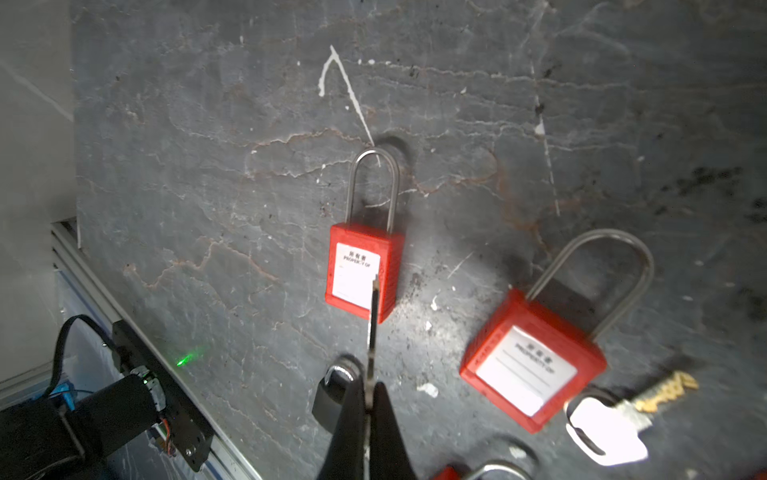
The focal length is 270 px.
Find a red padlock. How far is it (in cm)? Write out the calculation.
Pixel: (531, 361)
Edge pixels: (496, 405), (632, 235)
Size in pixels = √((632 - 496)² + (405 - 235)²) = 218 px
Real size ≈ 8.7 cm
Depth = focal length × real size / size in pixels = 270 × 8.7 / 218 = 10.8 cm
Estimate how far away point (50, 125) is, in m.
0.35
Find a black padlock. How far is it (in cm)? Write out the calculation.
Pixel: (344, 371)
Edge pixels: (318, 422), (349, 358)
Size in pixels = √((349 - 318)² + (422 - 358)²) = 71 px
Real size ≈ 4.9 cm
Depth = focal length × real size / size in pixels = 270 × 4.9 / 71 = 18.6 cm
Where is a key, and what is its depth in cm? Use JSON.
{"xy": [603, 429], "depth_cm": 12.2}
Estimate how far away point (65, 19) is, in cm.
29.3
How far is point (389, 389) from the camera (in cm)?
17.6
